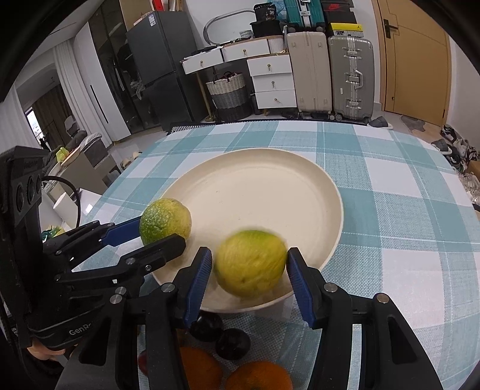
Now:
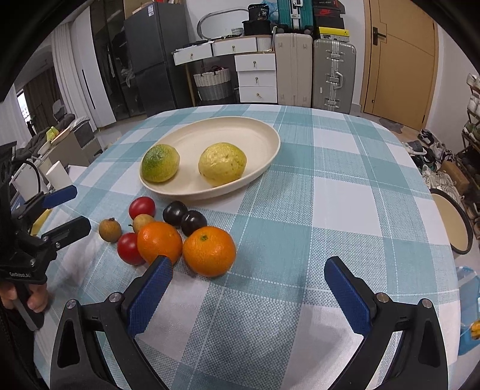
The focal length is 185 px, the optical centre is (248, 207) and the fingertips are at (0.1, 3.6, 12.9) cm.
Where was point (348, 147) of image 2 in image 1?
[408, 188]
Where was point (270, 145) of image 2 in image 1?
[325, 203]
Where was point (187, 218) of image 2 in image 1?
[223, 339]
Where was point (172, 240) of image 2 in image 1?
[208, 376]
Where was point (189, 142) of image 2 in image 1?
[205, 190]
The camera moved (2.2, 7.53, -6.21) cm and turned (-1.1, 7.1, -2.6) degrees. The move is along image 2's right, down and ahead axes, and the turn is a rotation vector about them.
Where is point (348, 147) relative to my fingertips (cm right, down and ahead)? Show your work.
Same point in image 1: (408, 188)
Lens distortion: too large to triangulate
Depth by eye ≈ 24.6 cm
Right of the camera ≈ 15.5 cm
Down from the camera ≈ -9.4 cm
From the fingertips = (right, down, depth) - fingertips = (15.5, -9.4, 24.6) - (0.1, 3.6, 12.9) = (15.4, -13.0, 11.7) cm
Would closing now pinch that exact spot? no
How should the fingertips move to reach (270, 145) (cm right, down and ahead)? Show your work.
Same point in image 1: (325, 203)
Lens distortion: small
With the camera's turn undone = (325, 203) rotated by (1.1, -7.1, 2.6) degrees = (300, 203)
Parallax in y = 203 - 145 = 58 px
Pixels from centre = 203 - 207 = -4 px
Depth = (focal length * move down - pixels from centre * move ahead) / parallax = (185 * 7.53 - (-4) * (-6.21)) / 58 = (1393.05 - 24.84) / 58 = 1368.21 / 58 = 23.6 cm
Right of the camera ≈ 2.9 cm
Down from the camera ≈ -8.3 cm
From the fingertips = (right, down, depth) - fingertips = (2.9, -8.3, 23.6) - (0.1, 3.6, 12.9) = (2.8, -11.9, 10.7) cm
Would closing now pinch that exact spot? no
